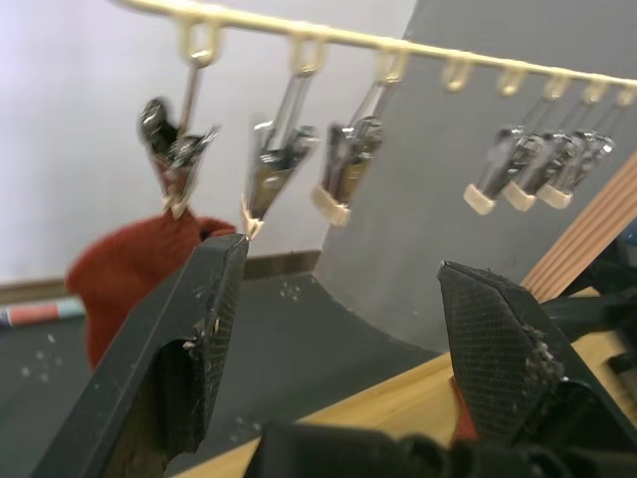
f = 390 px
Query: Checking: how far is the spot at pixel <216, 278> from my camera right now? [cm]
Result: Roughly 7.4 cm
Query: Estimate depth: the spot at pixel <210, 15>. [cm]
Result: Roughly 13.8 cm
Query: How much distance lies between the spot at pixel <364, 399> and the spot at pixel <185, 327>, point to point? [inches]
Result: Roughly 12.7 in
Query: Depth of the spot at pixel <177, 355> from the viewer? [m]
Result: Roughly 0.062 m
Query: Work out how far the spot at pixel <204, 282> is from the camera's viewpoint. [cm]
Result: Roughly 7.2 cm
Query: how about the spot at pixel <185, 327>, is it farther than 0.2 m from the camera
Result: No
